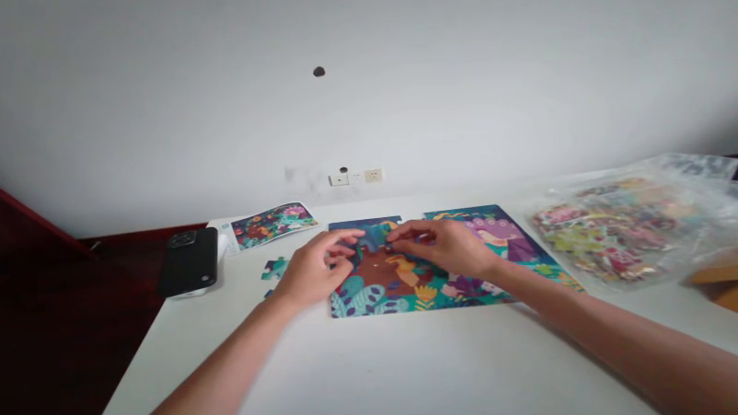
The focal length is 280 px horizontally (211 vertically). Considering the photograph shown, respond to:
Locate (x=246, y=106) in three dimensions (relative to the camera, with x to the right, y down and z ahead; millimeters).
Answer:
(-566, -609, 1257)

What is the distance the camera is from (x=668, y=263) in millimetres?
369

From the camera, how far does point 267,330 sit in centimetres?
29.3

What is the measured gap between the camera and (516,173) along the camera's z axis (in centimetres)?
154.6

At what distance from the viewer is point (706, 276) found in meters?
0.361

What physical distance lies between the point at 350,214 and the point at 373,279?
118.3cm

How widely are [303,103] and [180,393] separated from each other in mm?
1259

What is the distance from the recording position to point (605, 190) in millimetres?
502

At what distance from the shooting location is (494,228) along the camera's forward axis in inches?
19.05

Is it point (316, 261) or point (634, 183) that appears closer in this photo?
point (316, 261)

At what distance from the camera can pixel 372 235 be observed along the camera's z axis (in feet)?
1.371

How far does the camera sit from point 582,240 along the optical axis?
0.422 m

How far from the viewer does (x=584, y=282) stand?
380 mm

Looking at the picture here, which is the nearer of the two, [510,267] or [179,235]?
[510,267]

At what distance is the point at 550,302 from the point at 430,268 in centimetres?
14.5

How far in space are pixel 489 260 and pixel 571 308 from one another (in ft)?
0.290

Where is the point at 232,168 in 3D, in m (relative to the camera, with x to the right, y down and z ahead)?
(-0.761, -0.287, 1.505)

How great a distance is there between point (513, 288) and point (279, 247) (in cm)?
35.0

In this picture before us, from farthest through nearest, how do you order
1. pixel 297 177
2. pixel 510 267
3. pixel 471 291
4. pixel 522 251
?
1. pixel 297 177
2. pixel 522 251
3. pixel 471 291
4. pixel 510 267

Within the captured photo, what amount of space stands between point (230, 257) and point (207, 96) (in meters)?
1.244

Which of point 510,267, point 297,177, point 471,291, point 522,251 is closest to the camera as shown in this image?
point 510,267

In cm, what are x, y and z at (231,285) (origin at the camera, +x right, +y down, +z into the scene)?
(-21.3, 15.9, 41.3)
